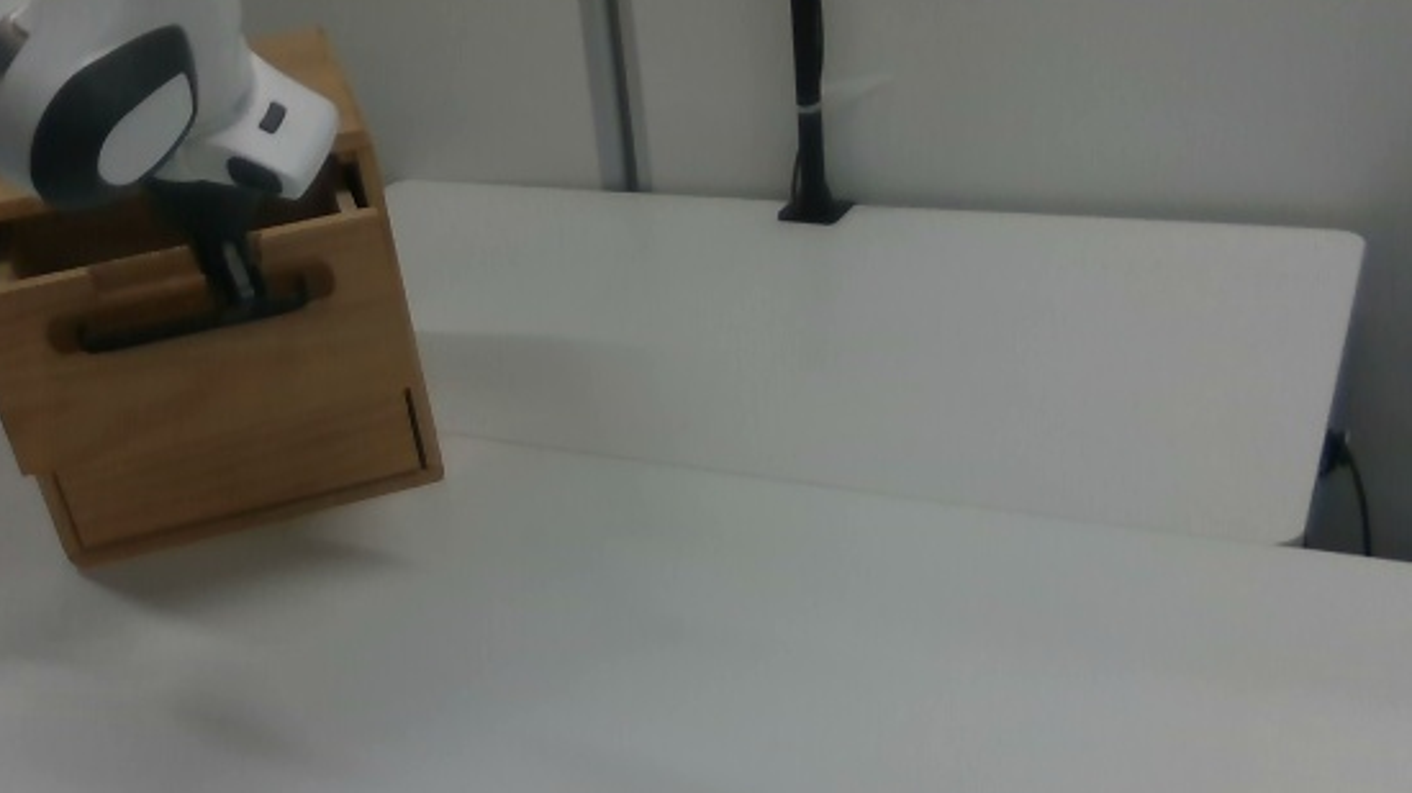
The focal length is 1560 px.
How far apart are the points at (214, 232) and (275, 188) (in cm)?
8.0
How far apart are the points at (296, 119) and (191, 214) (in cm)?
9.5
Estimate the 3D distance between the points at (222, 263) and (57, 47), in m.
0.23
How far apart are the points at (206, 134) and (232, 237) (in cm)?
10.0
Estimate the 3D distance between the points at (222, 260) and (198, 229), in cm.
2.8
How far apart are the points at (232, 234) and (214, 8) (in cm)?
17.9
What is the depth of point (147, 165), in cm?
81.8
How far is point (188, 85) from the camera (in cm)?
81.6
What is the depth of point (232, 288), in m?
1.00
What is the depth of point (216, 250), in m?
0.98
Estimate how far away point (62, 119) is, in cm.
76.4
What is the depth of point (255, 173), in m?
0.90
